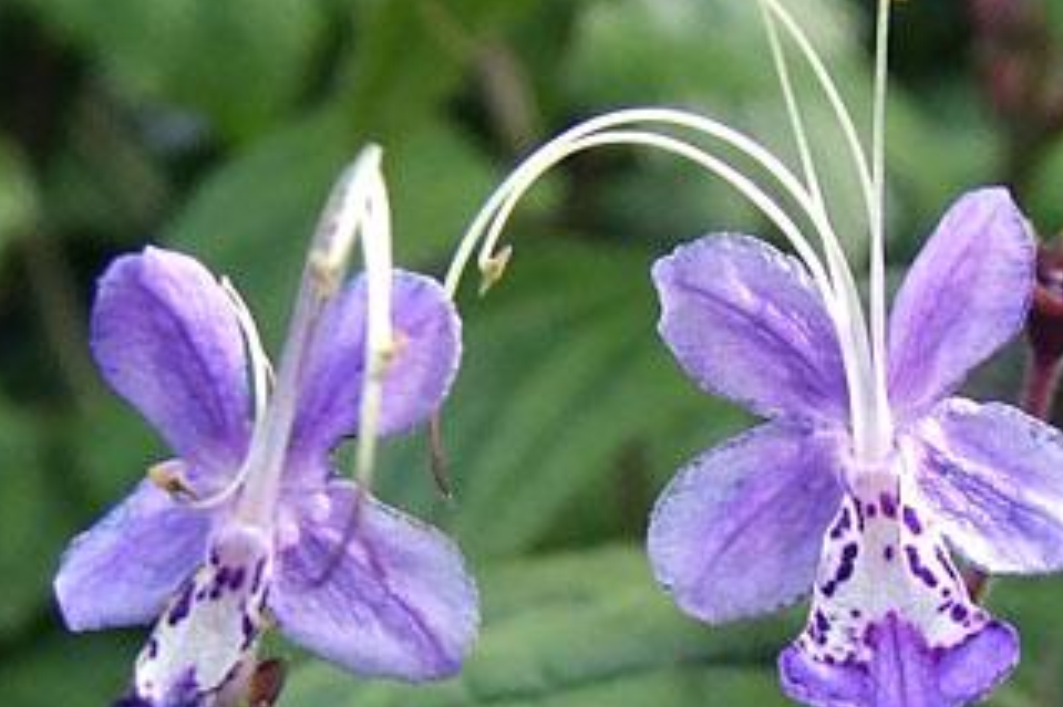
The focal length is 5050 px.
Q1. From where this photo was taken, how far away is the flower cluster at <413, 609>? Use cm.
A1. 19.2

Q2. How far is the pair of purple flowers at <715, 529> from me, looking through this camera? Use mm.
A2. 198

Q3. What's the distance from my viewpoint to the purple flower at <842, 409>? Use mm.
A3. 200

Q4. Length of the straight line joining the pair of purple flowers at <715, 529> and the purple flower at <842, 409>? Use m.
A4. 0.008

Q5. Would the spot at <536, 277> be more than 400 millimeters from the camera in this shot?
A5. no

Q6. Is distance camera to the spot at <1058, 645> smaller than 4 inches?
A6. no

